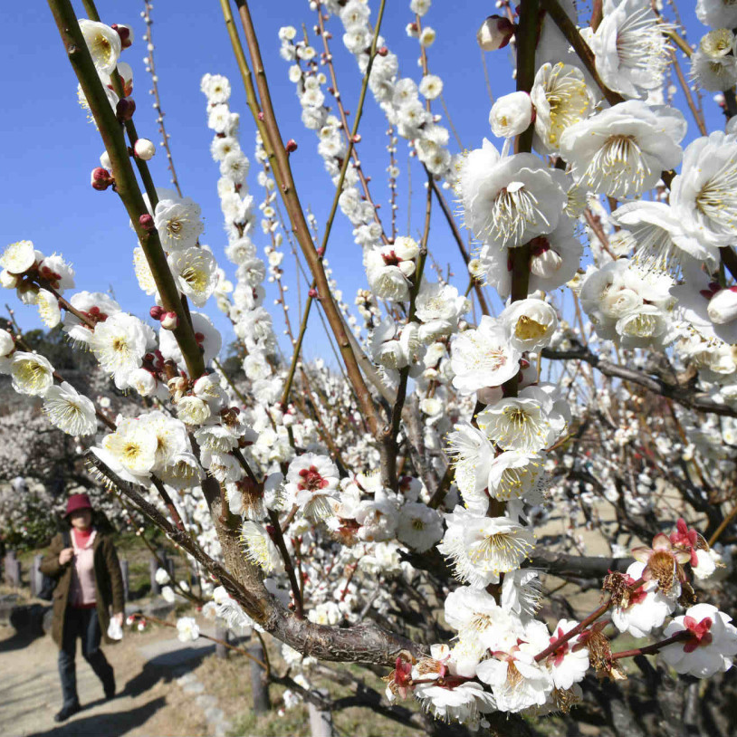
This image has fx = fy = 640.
Query: How long is the woman walking in actual size (meters)? Return JSON.
Result: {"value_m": 1.45}
Query: Does the woman walking measure less than 0.3 m from side to side? Return JSON.
Result: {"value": false}
